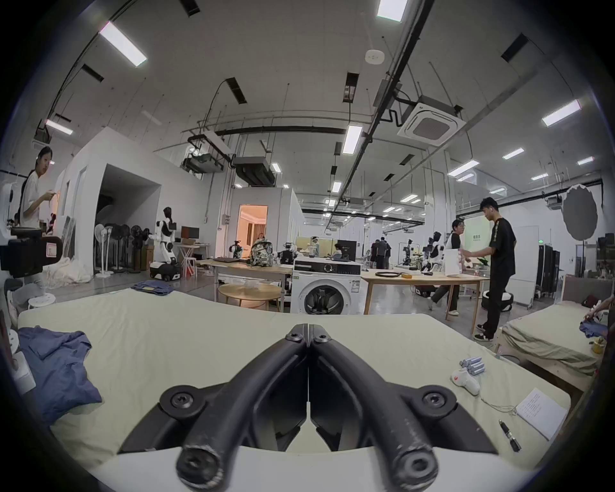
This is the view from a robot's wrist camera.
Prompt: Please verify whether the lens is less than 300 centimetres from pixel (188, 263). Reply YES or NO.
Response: NO

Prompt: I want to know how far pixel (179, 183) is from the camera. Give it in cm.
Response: It's roughly 451.7 centimetres from the lens.

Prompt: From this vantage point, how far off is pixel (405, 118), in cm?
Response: It's roughly 242.4 centimetres from the lens.

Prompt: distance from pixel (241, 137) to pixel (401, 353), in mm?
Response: Looks like 7541 millimetres.

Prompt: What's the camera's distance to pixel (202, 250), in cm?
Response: Depth: 562.3 centimetres.

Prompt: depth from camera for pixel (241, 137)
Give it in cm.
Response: Estimated at 585.3 centimetres.

